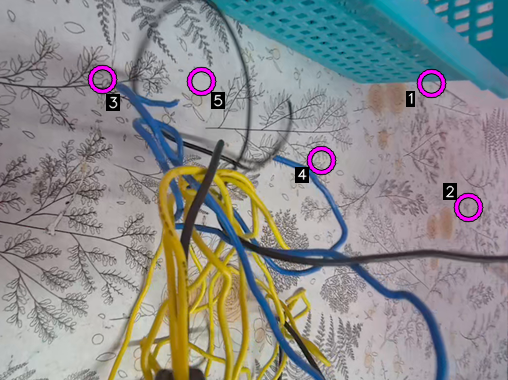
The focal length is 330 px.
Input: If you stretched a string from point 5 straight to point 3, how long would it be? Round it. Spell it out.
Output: seven centimetres
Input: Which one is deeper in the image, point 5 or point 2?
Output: point 2
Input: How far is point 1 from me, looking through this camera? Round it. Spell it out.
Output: forty-six centimetres
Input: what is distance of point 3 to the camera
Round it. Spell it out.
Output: seventeen centimetres
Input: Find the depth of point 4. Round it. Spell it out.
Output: thirty-one centimetres
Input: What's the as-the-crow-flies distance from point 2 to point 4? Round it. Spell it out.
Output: thirty-three centimetres
